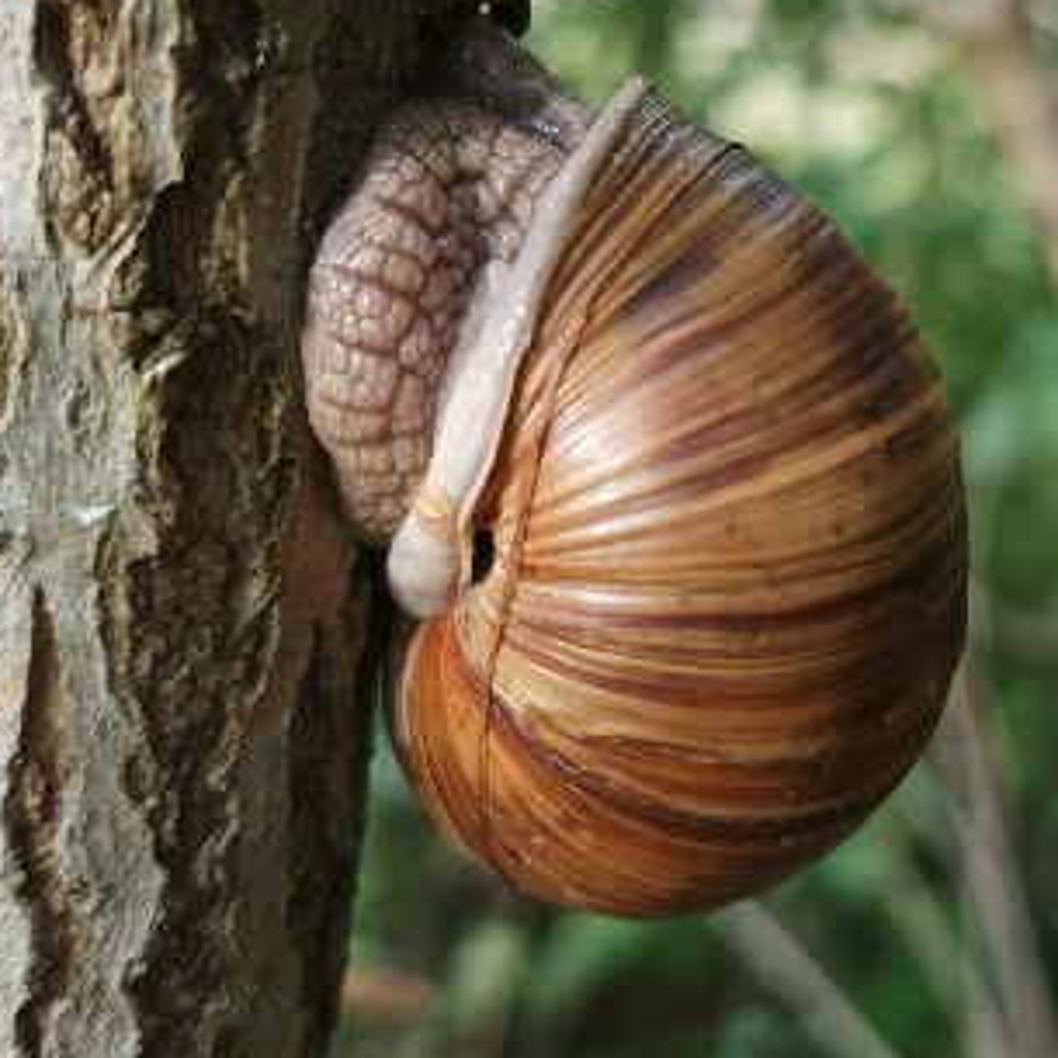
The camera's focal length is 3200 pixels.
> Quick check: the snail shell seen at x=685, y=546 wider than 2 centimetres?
yes
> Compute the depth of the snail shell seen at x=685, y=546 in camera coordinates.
approx. 15.6 centimetres
